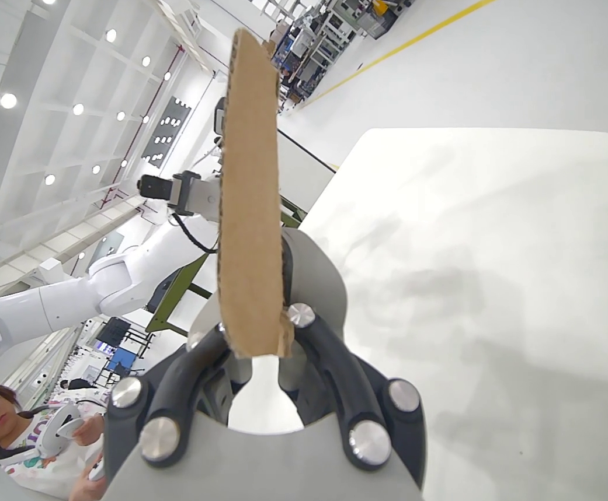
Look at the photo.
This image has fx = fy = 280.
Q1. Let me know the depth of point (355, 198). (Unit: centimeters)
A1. Approx. 49 cm.

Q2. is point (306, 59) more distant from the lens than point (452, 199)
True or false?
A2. True.

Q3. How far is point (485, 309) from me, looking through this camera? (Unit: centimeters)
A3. Approx. 22 cm.

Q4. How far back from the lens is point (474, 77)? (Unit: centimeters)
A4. Approx. 133 cm.

